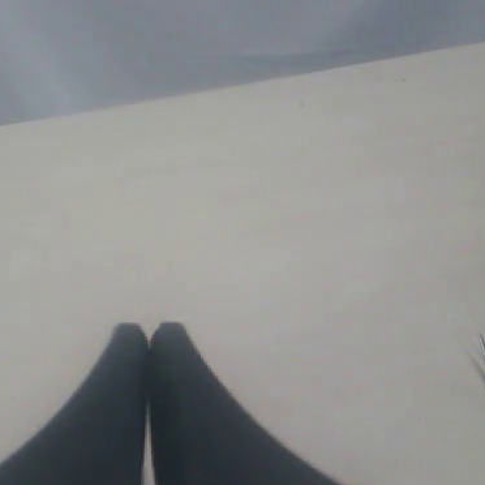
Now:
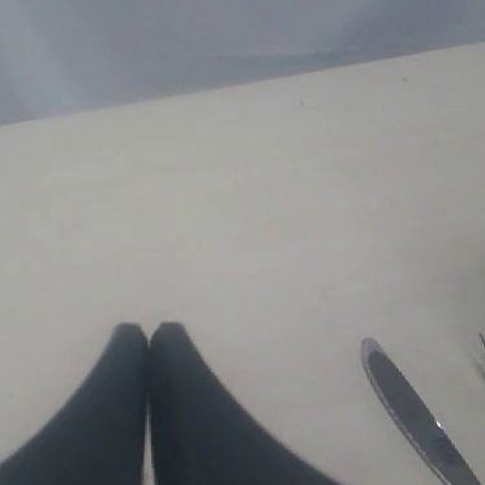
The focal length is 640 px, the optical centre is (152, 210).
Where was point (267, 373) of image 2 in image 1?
[268, 374]
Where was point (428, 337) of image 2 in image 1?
[428, 338]
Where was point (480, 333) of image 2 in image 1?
[480, 334]
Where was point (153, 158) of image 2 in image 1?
[153, 158]
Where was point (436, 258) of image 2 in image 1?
[436, 259]
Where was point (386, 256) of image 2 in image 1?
[386, 257]
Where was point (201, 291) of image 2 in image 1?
[202, 292]
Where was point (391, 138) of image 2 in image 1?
[391, 139]
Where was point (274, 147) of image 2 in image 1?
[274, 148]
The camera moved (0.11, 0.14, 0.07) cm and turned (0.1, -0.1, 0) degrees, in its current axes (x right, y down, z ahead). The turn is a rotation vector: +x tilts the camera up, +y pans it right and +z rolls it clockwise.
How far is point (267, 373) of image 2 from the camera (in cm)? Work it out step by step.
Match in image 1: (268, 374)
Lens distortion: small
With the camera's turn undone = (268, 374) rotated by (-0.1, 0.1, 0) degrees = (269, 375)
Shift in x = 269 - 267 = 2 px, too small to triangulate
Depth ~ 35.3 cm
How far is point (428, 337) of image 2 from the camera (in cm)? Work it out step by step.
Match in image 1: (428, 338)
Lens distortion: small
With the camera's turn undone = (428, 338) rotated by (-0.1, 0.1, 0) degrees = (429, 339)
Shift in y = 339 - 337 = 2 px, too small to triangulate
Depth ~ 36.1 cm
